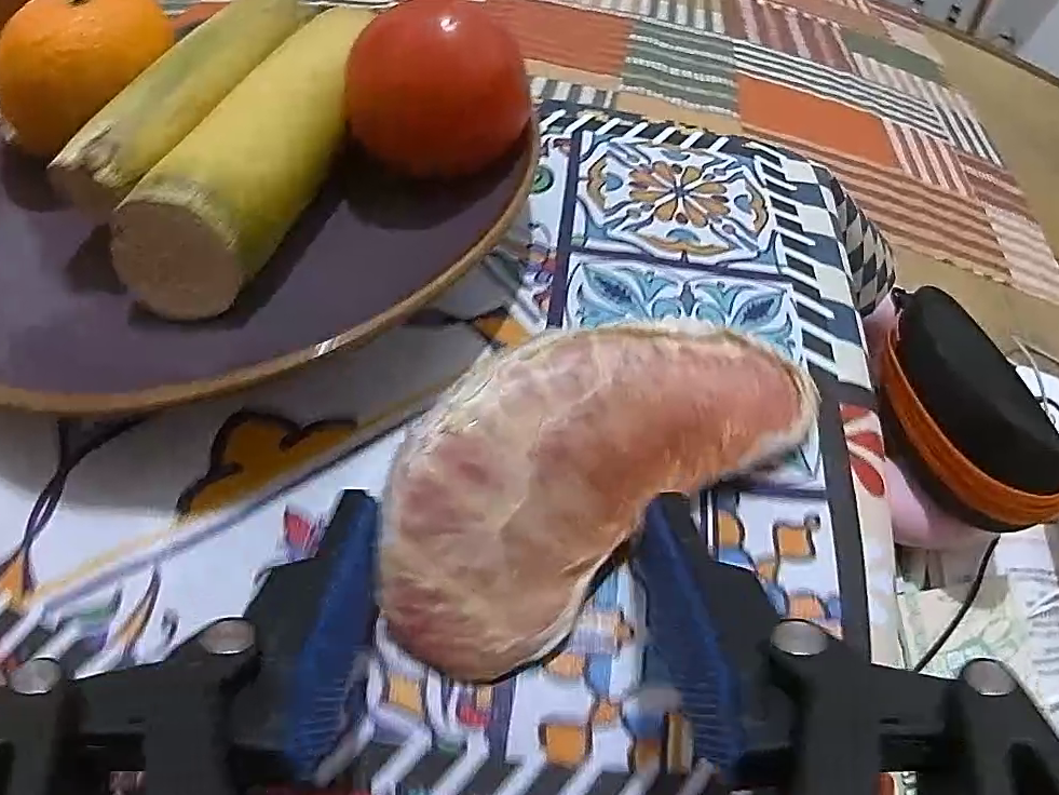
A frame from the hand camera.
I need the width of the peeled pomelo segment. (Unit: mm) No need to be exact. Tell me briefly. Roughly 43mm.
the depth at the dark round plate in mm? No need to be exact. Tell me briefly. Estimated at 141mm.
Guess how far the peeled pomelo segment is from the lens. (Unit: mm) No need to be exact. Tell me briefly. Somewhere near 116mm.
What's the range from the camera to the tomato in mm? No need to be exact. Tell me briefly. Around 150mm.
